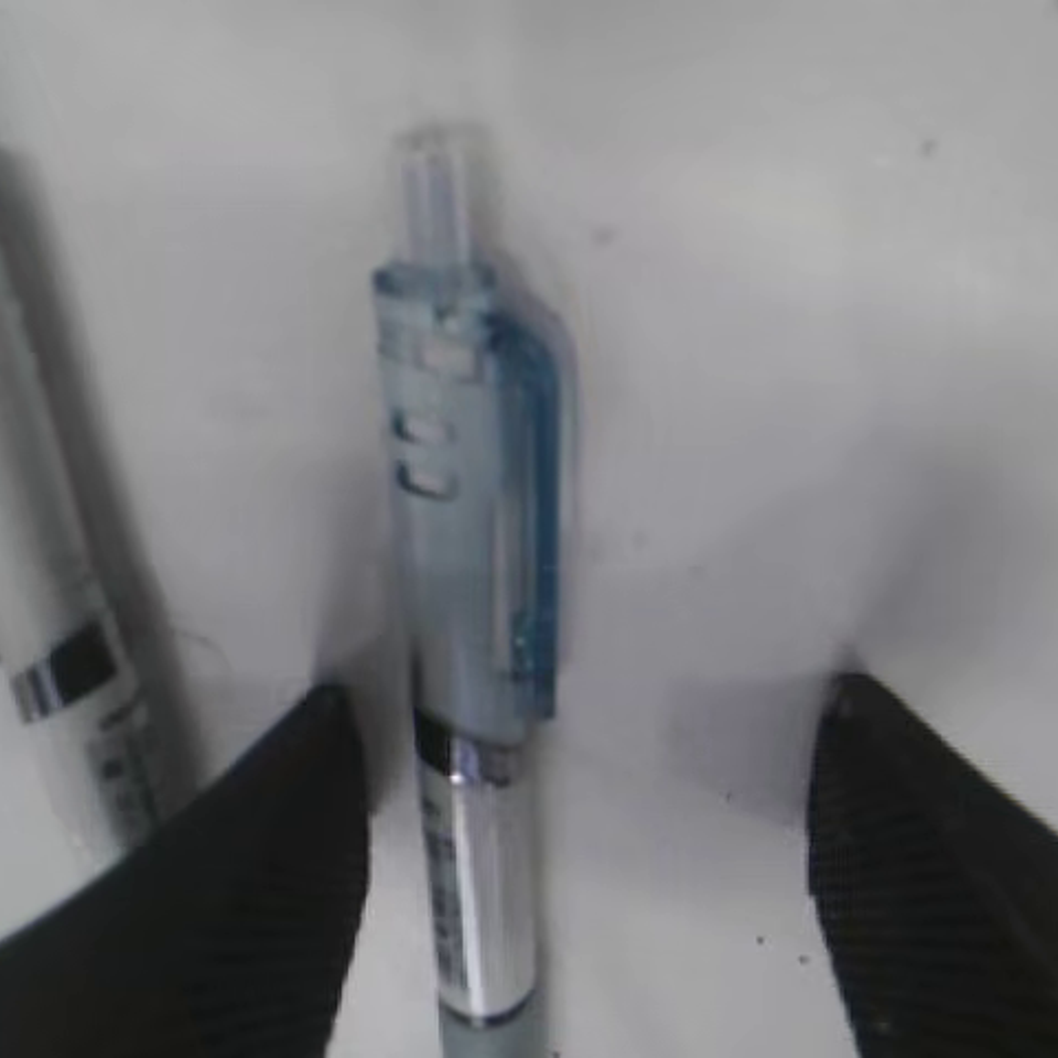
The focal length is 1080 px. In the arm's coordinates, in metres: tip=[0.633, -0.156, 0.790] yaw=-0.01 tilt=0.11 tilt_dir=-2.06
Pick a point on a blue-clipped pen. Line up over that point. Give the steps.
Blue-clipped pen: pixel (468, 664)
Where the gripper would land: (582, 713)
Error right in the picture ≈ -0.011 m
Error up in the picture ≈ 0.015 m
Picture right, in the arm's axes = (cos(yaw), sin(yaw)) = (cos(-0.01), sin(-0.01)) = (1.000, -0.010)
Picture up, in the arm's axes = (-sin(yaw), cos(yaw)) = (0.010, 1.000)
Move = error right × picture right + error up × picture up = -0.011 × (1.000, -0.010) + 0.015 × (0.010, 1.000) = (-0.011, 0.015) m
Target = tip + move = (0.633, -0.156) + (-0.011, 0.015) = (0.622, -0.141) m
Distance to move = √((-0.011)² + 0.015²) = 0.019 m
Lined up before the move (within 0.02 m)? 0.019 < 0.02, so yes
